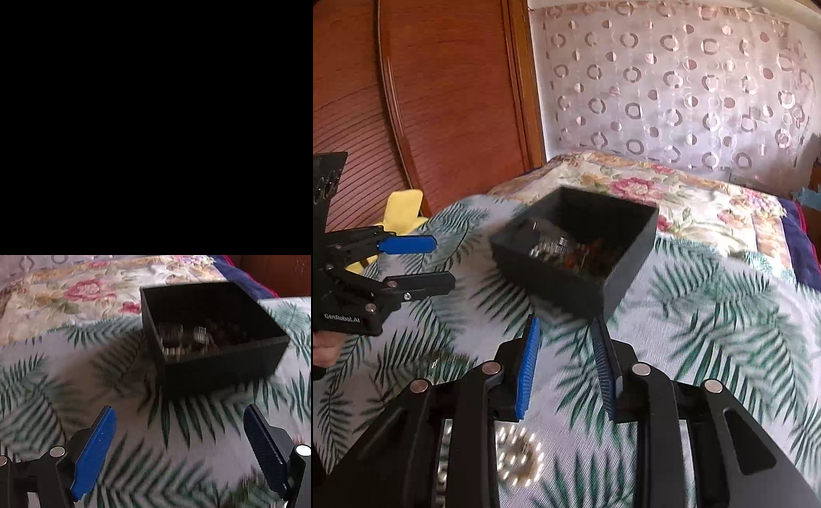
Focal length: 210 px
What depth would a depth sensor at the camera report for the palm-leaf patterned blanket near (146, 464)?
Somewhere near 6.6 inches.
What is the distance between the camera and the spot at pixel (47, 349)?
Roughly 10.2 inches from the viewpoint.
Let me check the distance from the palm-leaf patterned blanket near (146, 464) to the spot at pixel (57, 368).
My estimate is 6.0 inches.
Compute the depth of the spot at pixel (151, 342) in camera coordinates.
8.4 inches.
Quick one: depth of the spot at pixel (73, 358)?
Depth: 9.7 inches.
By how much does the camera's distance to the spot at pixel (60, 326) exceed its distance to the spot at pixel (57, 368)?
Around 19.9 inches deeper.
So how far away from us is the spot at pixel (47, 274) in this picture?
42.2 inches from the camera.
What's the range from the camera to the spot at pixel (81, 340)?
The depth is 10.5 inches.
